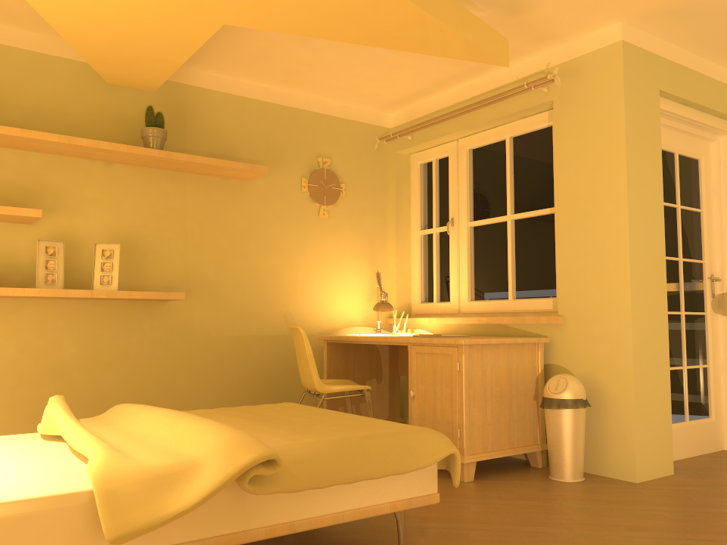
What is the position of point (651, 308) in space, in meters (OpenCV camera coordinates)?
(1.52, 0.19, 3.53)

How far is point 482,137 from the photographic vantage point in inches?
178

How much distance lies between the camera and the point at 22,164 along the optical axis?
3647 millimetres

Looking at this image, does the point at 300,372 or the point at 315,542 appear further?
the point at 300,372

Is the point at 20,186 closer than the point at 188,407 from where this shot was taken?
Yes

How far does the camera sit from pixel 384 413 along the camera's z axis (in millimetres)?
4743

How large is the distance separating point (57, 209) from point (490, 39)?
250 centimetres

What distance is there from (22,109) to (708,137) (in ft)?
13.5

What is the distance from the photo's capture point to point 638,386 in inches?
135

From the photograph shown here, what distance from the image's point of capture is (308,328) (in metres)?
4.62

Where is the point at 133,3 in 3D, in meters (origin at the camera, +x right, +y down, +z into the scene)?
(-0.98, -1.14, 2.85)

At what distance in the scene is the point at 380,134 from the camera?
5.09 metres

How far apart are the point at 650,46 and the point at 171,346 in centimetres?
326

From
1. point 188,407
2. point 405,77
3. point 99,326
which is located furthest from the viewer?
point 405,77

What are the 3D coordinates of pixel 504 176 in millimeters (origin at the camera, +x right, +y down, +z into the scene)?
(927, -629, 4379)

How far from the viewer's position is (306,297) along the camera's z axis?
4.62m

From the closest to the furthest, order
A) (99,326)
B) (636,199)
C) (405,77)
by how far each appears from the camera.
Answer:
(636,199) → (99,326) → (405,77)

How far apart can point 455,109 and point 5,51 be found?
107 inches

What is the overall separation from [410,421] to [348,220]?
1.69 meters

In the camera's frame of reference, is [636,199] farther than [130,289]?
No

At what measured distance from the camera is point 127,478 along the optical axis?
1721mm

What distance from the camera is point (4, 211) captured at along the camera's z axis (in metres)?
3.31

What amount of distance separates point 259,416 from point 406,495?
72cm
